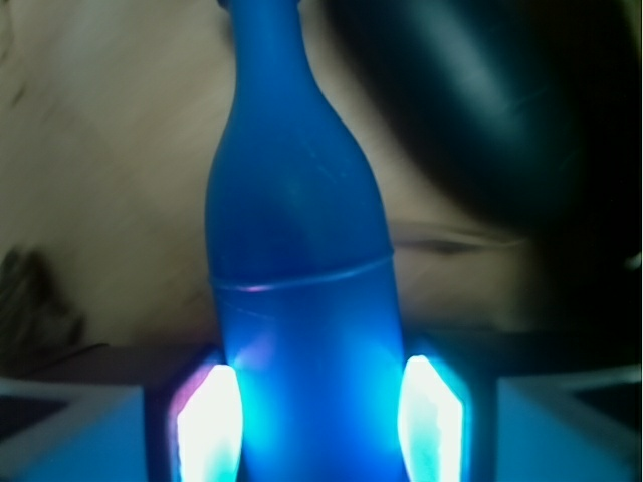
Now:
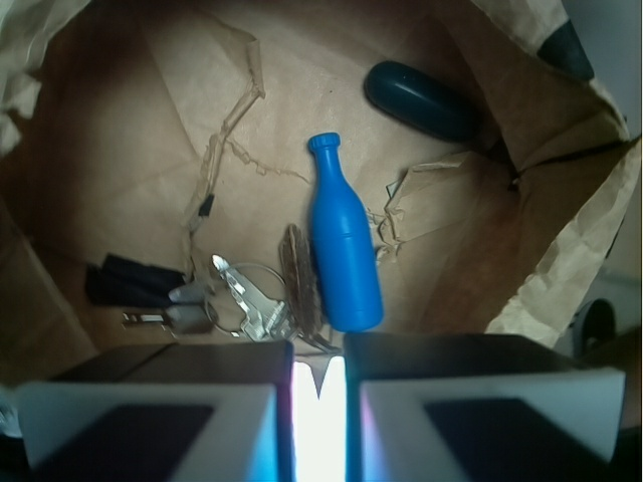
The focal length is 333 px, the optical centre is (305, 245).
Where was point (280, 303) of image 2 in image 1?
out of view
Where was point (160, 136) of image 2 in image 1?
out of view
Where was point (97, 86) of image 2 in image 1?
out of view
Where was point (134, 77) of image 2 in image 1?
out of view
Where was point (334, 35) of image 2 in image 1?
out of view
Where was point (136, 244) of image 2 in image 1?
out of view
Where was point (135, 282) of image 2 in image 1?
out of view
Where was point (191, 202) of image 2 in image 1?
out of view
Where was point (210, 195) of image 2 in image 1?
out of view
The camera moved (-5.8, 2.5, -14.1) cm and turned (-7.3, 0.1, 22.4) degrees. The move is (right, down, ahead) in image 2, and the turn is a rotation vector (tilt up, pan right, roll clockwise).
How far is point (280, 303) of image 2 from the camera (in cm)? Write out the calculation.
Match in image 1: out of view, so can't triangulate
Depth by eye ~ 20.8 cm
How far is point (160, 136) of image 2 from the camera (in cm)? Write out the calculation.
Match in image 1: out of view, so can't triangulate
Depth by eye ~ 17.6 cm
